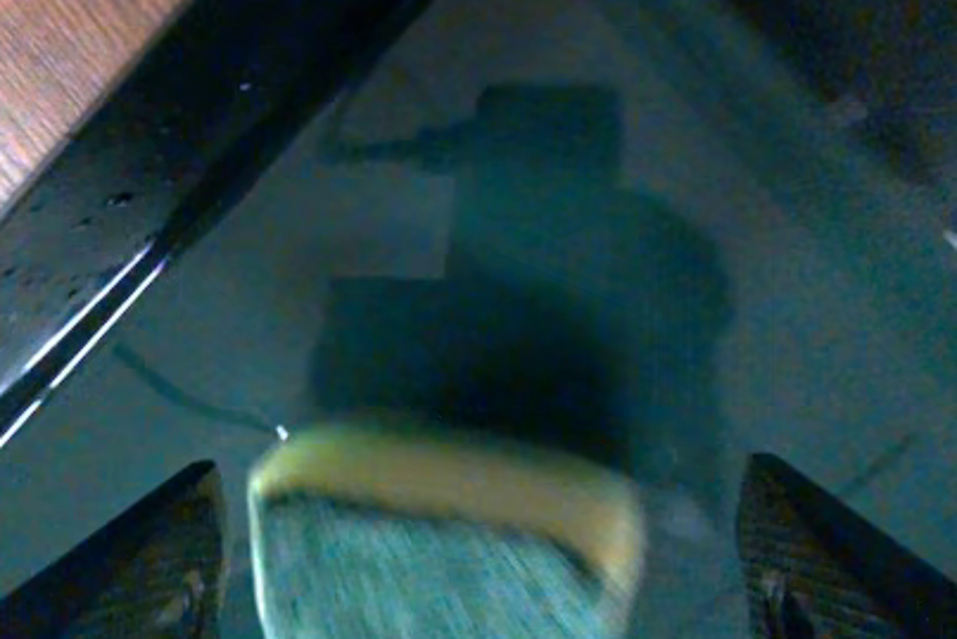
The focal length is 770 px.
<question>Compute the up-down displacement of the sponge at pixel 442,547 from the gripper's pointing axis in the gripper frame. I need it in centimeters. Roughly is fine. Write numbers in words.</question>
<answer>Down: two centimetres</answer>
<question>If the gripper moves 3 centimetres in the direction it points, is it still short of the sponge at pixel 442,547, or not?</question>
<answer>Nope</answer>
